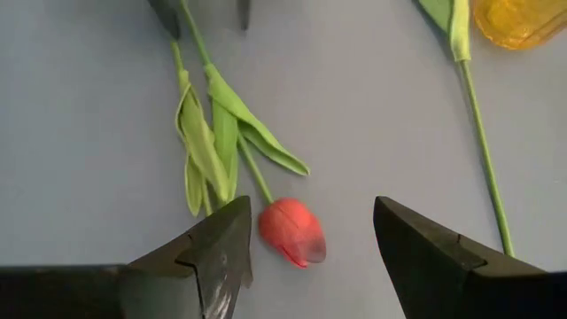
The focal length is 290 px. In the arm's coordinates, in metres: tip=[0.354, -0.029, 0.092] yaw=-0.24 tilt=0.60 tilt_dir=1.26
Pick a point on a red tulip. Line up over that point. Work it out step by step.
Red tulip: at (288, 224)
Going straight down, the gripper lands at: (299, 217)
Error right in the picture: about -0.006 m
Error up in the picture: about -0.005 m
Picture right, in the arm's axes = (cos(yaw), sin(yaw)) = (cos(-0.24), sin(-0.24)) = (0.971, -0.238)
Picture up, in the arm's axes = (-sin(yaw), cos(yaw)) = (0.238, 0.971)
Move = error right * picture right + error up * picture up = -0.006 * (0.971, -0.238) + (-0.005) * (0.238, 0.971) = (-0.007, -0.003) m
New position = tip + move = (0.354, -0.029) + (-0.007, -0.003) = (0.347, -0.032) m
Distance to move = sqrt((-0.007)^2 + (-0.003)^2) = 0.008 m
Lined up before the move (within 0.02 m)? 0.008 < 0.02, so yes
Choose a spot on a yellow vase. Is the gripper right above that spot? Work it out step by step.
Yellow vase: at (518, 23)
Going straight down, the gripper lands at: (299, 217)
Error right in the picture: about 0.165 m
Error up in the picture: about 0.142 m
Picture right, in the arm's axes = (cos(yaw), sin(yaw)) = (cos(-0.24), sin(-0.24)) = (0.971, -0.238)
Picture up, in the arm's axes = (-sin(yaw), cos(yaw)) = (0.238, 0.971)
Move = error right * picture right + error up * picture up = 0.165 * (0.971, -0.238) + 0.142 * (0.238, 0.971) = (0.194, 0.099) m
New position = tip + move = (0.354, -0.029) + (0.194, 0.099) = (0.548, 0.070) m
Distance to move = sqrt(0.194^2 + 0.099^2) = 0.218 m
Lined up (within 0.02 m)? 0.218 >= 0.02, so no
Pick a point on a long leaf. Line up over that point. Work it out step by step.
Long leaf: at (225, 97)
Going straight down, the gripper lands at: (299, 217)
Error right in the picture: about -0.052 m
Error up in the picture: about 0.085 m
Picture right, in the arm's axes = (cos(yaw), sin(yaw)) = (cos(-0.24), sin(-0.24)) = (0.971, -0.238)
Picture up, in the arm's axes = (-sin(yaw), cos(yaw)) = (0.238, 0.971)
Move = error right * picture right + error up * picture up = -0.052 * (0.971, -0.238) + 0.085 * (0.238, 0.971) = (-0.030, 0.095) m
New position = tip + move = (0.354, -0.029) + (-0.030, 0.095) = (0.324, 0.066) m
Distance to move = sqrt((-0.030)^2 + 0.095^2) = 0.100 m
Lined up before the move (within 0.02 m)? 0.100 >= 0.02, so no
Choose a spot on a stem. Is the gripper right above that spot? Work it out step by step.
Stem: at (489, 171)
Going straight down, the gripper lands at: (299, 217)
Error right in the picture: about 0.149 m
Error up in the picture: about 0.036 m
Picture right, in the arm's axes = (cos(yaw), sin(yaw)) = (cos(-0.24), sin(-0.24)) = (0.971, -0.238)
Picture up, in the arm's axes = (-sin(yaw), cos(yaw)) = (0.238, 0.971)
Move = error right * picture right + error up * picture up = 0.149 * (0.971, -0.238) + 0.036 * (0.238, 0.971) = (0.153, -0.001) m
New position = tip + move = (0.354, -0.029) + (0.153, -0.001) = (0.507, -0.030) m
Distance to move = sqrt(0.153^2 + (-0.001)^2) = 0.153 m
Lined up (within 0.02 m)? 0.153 >= 0.02, so no
